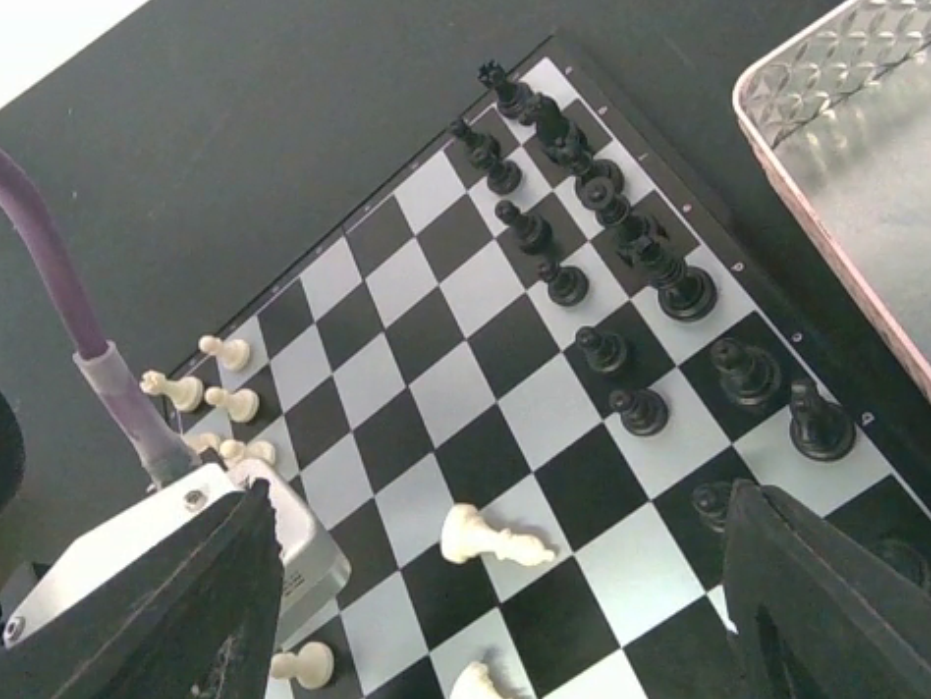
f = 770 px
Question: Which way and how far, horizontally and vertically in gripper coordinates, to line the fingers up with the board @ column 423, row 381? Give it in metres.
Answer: In the tool frame, pointing the fingers straight at the board @ column 423, row 381 calls for a shift of 0.029 metres left and 0.107 metres down.

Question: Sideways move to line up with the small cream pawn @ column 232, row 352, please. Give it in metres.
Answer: That's 0.128 metres left.

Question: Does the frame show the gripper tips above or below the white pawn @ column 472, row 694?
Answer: In the frame, the gripper tips are above the white pawn @ column 472, row 694.

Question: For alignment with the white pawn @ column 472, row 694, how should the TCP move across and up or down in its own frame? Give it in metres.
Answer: Move the gripper 0.007 metres left and 0.162 metres down.

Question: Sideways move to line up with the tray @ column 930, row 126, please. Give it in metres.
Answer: That's 0.144 metres right.

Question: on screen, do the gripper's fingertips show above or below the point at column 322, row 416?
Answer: The gripper's fingertips appear below the point at column 322, row 416 in the image.

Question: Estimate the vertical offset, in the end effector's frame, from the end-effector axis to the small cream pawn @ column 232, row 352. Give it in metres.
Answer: It's 0.131 metres down in the gripper's frame.

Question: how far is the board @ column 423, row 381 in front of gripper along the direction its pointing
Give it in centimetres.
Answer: Estimated 18.8 centimetres.

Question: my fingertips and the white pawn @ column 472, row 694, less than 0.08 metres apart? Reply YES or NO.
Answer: NO

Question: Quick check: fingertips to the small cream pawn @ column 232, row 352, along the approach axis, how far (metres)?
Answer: That'd be 0.245 metres.

